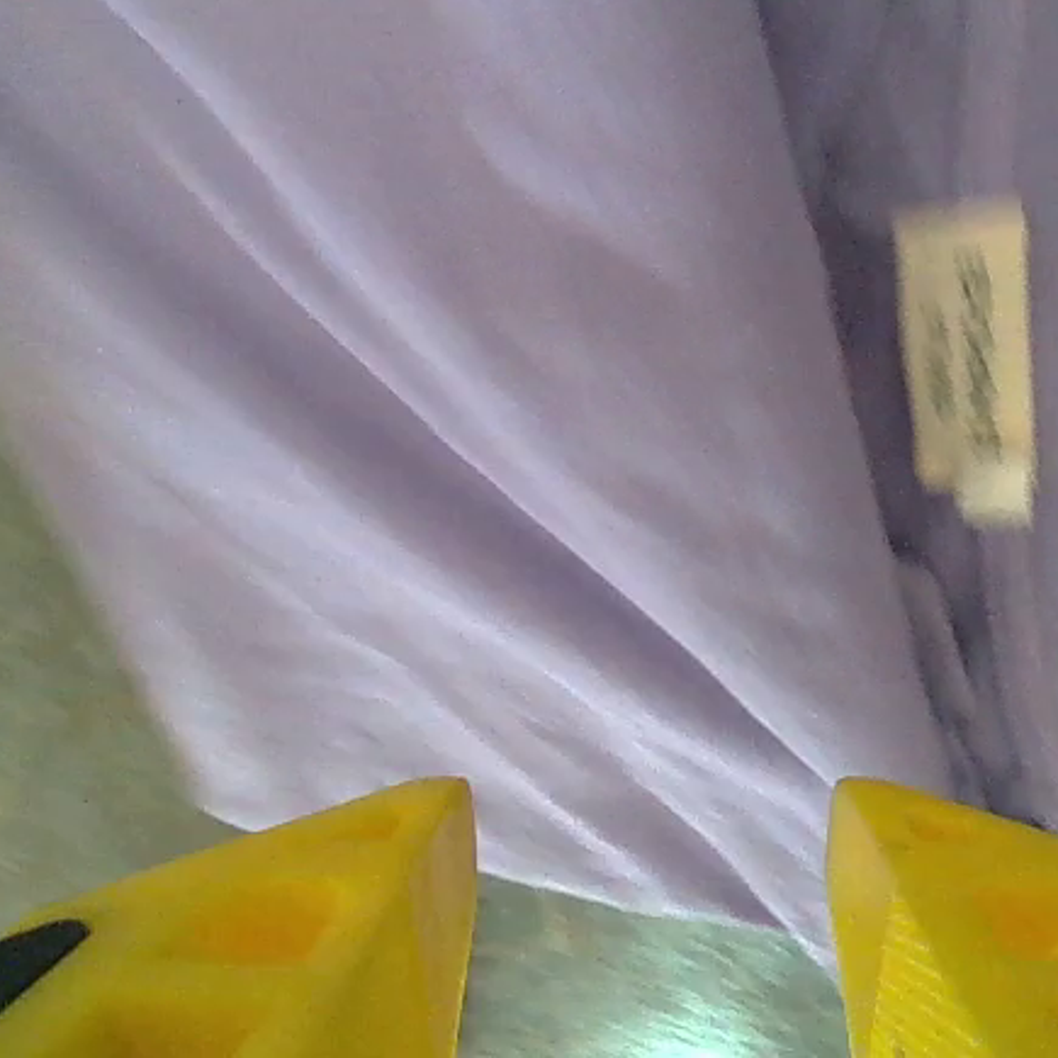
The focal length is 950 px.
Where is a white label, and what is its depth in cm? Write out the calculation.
Location: (964, 366)
Edge pixels: (959, 205), (976, 524)
Apparent size = √((976 − 959)² + (524 − 205)²) = 319 px
True size ≈ 4.7 cm
Distance = focal length × true size ÷ apparent size = 950 × 4.7 ÷ 319 = 14.0 cm
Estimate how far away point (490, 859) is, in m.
0.204
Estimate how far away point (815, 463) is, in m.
0.126
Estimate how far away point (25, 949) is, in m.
0.060
